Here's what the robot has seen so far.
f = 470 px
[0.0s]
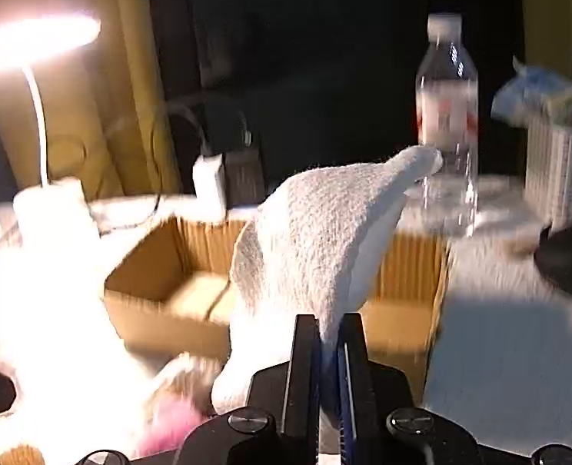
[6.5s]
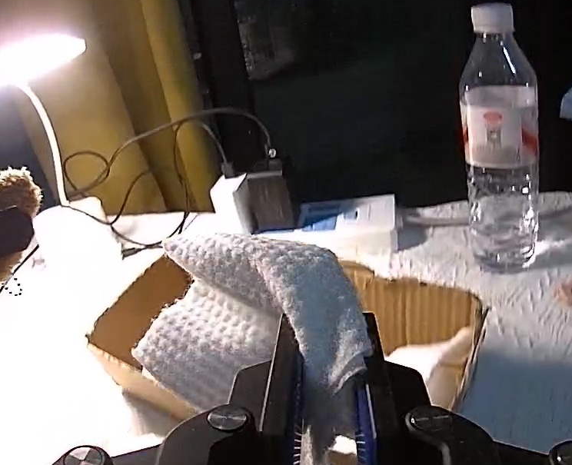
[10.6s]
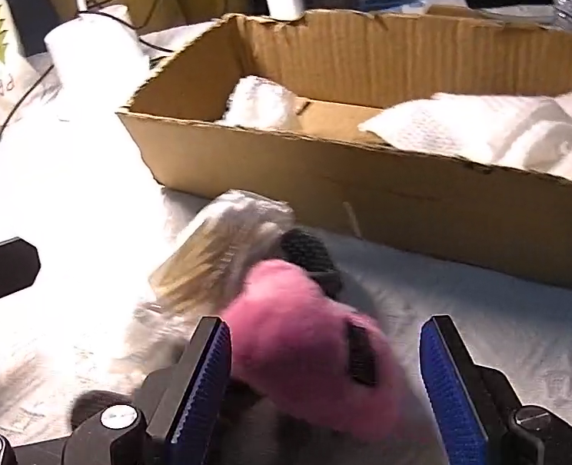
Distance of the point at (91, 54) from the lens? around 42.0 cm
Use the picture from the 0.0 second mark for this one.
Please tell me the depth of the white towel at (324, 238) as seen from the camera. around 13.8 cm
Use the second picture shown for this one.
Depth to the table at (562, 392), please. around 26.3 cm
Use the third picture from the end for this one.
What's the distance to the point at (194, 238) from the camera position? around 45.3 cm
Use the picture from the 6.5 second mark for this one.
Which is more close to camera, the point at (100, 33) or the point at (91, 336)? the point at (91, 336)
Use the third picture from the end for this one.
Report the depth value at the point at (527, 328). around 34.2 cm
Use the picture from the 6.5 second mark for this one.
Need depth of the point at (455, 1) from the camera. around 77.6 cm
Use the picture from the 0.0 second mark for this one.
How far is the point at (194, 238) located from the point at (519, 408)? around 32.2 cm
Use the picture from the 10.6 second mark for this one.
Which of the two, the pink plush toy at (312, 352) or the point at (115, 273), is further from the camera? the point at (115, 273)
